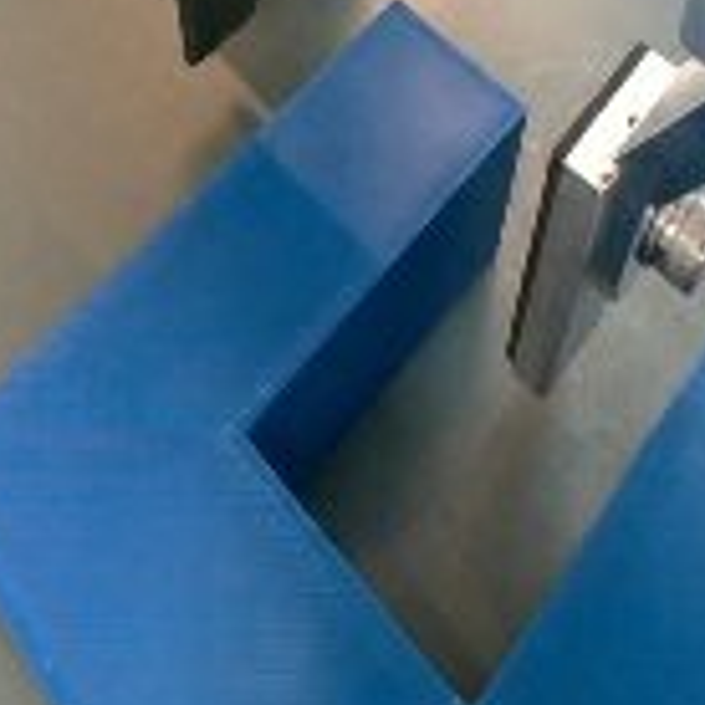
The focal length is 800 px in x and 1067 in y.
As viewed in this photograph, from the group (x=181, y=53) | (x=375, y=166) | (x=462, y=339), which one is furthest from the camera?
(x=181, y=53)

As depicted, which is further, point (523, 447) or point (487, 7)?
point (487, 7)

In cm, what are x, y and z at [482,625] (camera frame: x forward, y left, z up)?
(13.0, -2.1, -3.3)

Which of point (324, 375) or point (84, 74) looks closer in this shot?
point (324, 375)

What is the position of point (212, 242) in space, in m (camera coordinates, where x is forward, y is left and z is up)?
(0.122, 0.022, 0.013)

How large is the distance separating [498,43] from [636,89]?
0.254 ft

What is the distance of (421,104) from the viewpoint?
135 mm

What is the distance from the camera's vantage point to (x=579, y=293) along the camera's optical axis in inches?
4.90

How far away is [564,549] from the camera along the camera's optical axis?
13.6 centimetres

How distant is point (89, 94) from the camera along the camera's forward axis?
0.176 meters

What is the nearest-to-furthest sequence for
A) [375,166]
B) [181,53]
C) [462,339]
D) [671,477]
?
[671,477] < [375,166] < [462,339] < [181,53]

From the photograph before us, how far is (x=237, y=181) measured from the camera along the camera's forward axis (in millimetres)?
127

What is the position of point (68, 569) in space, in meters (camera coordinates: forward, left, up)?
(0.103, 0.037, -0.021)

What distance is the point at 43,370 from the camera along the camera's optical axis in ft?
0.372

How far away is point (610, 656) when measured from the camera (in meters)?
0.098

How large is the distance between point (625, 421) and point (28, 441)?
0.101 meters

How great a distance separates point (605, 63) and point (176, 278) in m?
0.113

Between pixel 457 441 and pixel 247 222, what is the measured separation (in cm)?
4.8

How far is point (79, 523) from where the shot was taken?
0.105m

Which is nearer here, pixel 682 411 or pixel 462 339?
pixel 682 411

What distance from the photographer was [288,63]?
180mm

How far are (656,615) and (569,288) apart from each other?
0.040m

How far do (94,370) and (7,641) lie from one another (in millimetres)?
40
